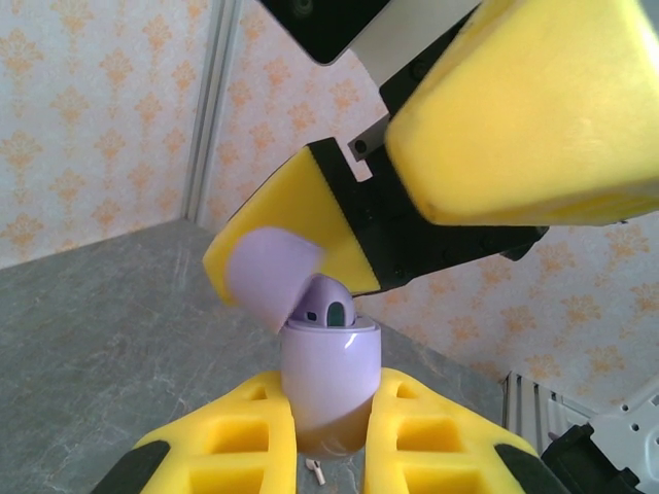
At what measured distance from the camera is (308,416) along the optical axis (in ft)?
0.241

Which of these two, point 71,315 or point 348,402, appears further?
point 71,315

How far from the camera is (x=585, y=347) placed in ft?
2.134

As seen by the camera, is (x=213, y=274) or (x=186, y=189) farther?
(x=186, y=189)

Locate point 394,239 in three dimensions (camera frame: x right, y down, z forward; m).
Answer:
(0.027, -0.003, 0.158)

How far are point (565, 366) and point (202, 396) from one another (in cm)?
58.2

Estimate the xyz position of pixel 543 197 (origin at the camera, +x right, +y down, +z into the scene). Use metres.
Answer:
(0.029, -0.007, 0.053)

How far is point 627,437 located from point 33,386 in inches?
22.66

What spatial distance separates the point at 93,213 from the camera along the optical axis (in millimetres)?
697

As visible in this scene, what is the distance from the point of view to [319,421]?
2.88 inches

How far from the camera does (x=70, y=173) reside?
62.9 cm

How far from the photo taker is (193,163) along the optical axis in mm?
850

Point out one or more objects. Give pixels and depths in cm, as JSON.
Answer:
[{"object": "raised charging case", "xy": [328, 376], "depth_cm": 7.3}]

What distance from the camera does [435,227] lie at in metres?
0.147

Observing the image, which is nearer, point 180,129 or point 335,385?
point 335,385

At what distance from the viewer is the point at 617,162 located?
0.051m

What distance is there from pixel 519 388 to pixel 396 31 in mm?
691

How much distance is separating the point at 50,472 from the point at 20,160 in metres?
0.418
